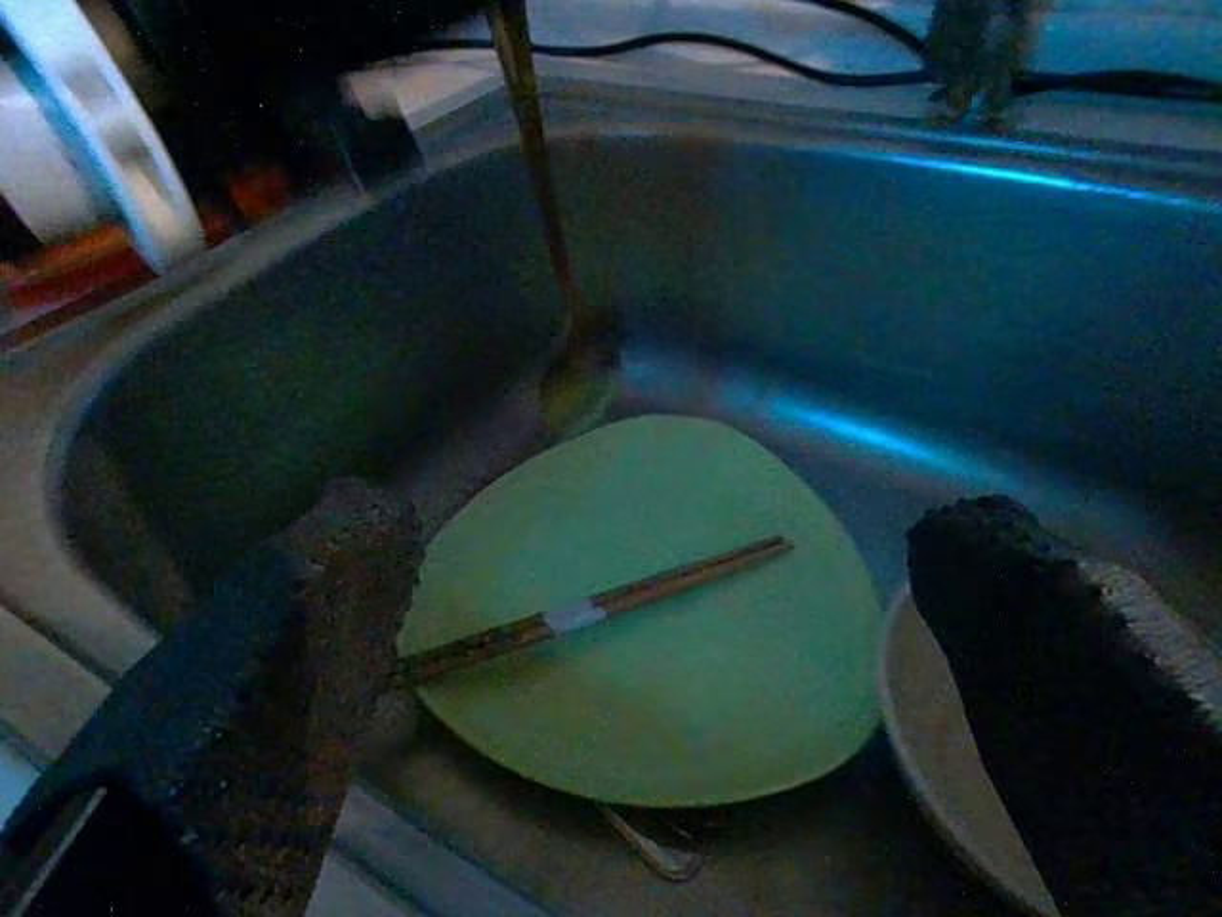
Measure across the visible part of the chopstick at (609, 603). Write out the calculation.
Real size ≈ 19.7 cm
Opposite edges: (399, 674), (790, 542)
Size in pixels = √((790 - 399)² + (674 - 542)²) = 413 px
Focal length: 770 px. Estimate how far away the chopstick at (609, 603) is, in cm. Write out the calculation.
Depth = focal length × real size / size in pixels = 770 × 19.7 / 413 = 36.7 cm
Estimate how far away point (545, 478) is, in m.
0.42
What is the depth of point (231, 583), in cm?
7.2
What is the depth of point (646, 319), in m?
0.47
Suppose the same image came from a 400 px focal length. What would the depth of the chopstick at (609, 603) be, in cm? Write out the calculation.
Depth = focal length × real size / size in pixels = 400 × 19.7 / 413 = 19.1 cm
